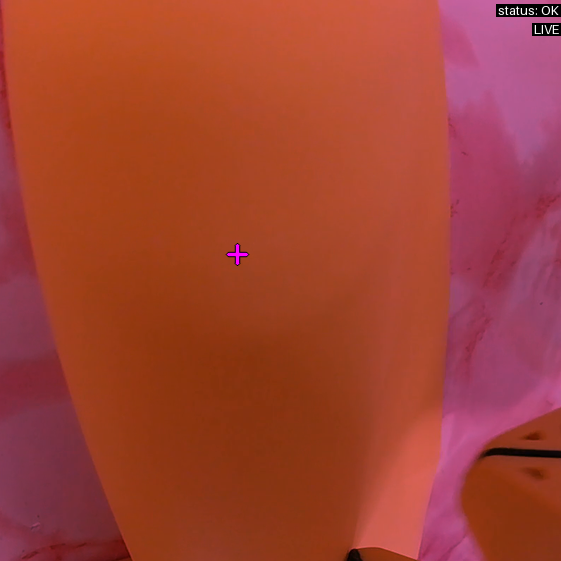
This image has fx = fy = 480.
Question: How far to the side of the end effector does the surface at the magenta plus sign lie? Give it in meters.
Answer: 0.003 m right.

